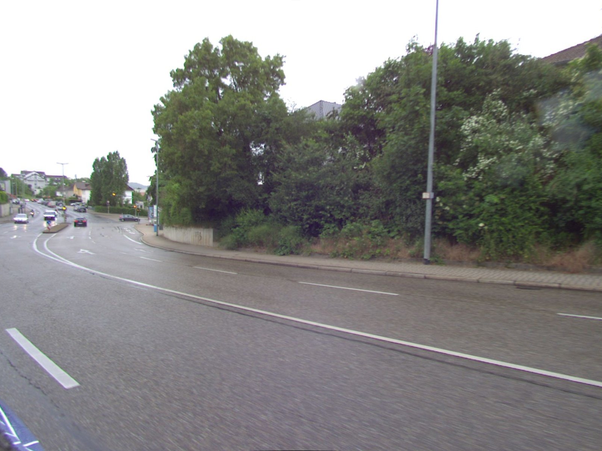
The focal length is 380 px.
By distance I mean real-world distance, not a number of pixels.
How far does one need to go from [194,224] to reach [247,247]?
327 inches

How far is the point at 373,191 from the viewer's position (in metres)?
17.6

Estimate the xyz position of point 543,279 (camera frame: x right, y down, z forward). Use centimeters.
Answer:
(628, 137, 977)

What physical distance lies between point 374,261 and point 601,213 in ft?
23.1

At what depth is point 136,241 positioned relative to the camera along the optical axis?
38.6 meters

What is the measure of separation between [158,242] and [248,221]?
1807 centimetres

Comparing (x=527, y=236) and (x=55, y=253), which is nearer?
(x=527, y=236)

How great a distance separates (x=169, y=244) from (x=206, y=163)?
41.8 feet

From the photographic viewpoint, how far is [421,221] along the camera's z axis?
531 inches

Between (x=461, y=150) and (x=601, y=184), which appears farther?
(x=461, y=150)

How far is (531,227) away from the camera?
36.8 ft

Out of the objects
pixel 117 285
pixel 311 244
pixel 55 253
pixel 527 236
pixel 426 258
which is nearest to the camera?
pixel 117 285

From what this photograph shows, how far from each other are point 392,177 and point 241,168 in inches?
448

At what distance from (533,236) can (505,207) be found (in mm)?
1162

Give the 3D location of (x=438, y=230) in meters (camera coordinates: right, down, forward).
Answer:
(4.80, 0.16, 13.16)

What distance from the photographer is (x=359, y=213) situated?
17.8 meters

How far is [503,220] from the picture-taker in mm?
11616

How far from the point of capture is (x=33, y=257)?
19.7 m

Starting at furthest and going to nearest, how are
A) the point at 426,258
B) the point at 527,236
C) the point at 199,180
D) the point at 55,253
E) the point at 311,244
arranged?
the point at 55,253
the point at 199,180
the point at 311,244
the point at 426,258
the point at 527,236

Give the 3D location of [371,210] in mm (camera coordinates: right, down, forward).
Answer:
(3066, -631, 16410)

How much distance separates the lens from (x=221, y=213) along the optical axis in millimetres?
25705

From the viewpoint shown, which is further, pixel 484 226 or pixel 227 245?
pixel 227 245

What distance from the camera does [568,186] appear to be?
421 inches
